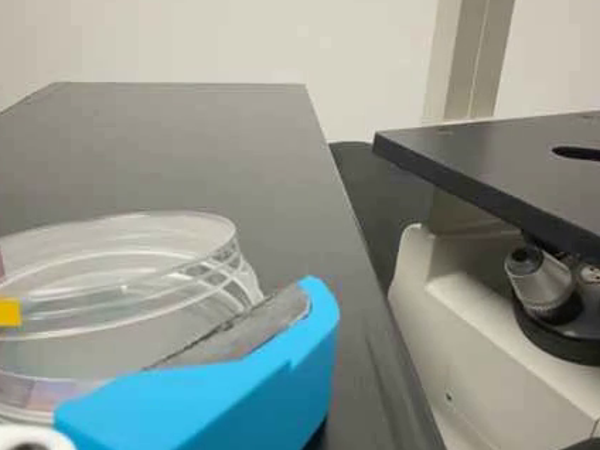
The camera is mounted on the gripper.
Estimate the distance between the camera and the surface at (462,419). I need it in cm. 36.1 cm.
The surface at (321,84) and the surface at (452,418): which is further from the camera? The surface at (321,84).
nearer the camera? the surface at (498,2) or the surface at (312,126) The surface at (498,2).
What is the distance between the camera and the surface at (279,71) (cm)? 101.7 cm.
